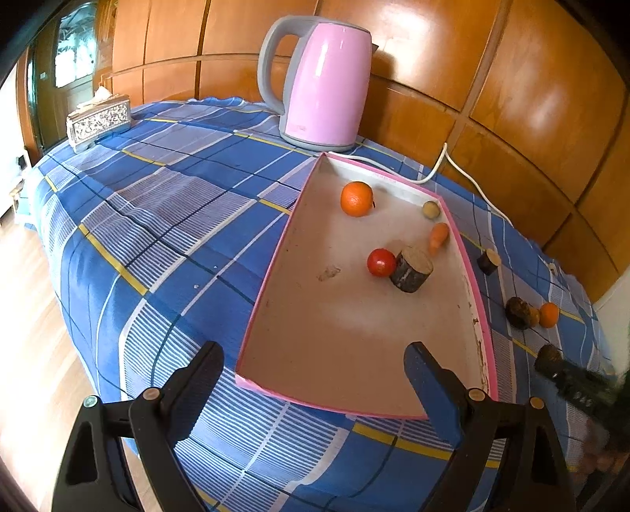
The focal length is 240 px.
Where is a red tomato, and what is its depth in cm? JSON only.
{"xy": [381, 262], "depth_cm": 19.6}
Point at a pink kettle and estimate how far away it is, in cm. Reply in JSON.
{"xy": [327, 83], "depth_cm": 28.6}
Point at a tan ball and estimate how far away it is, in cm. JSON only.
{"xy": [431, 209], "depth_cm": 29.5}
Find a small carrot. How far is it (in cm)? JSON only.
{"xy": [438, 236], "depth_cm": 25.9}
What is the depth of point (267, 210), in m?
0.244
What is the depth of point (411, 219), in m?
0.292
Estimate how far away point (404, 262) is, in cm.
19.5
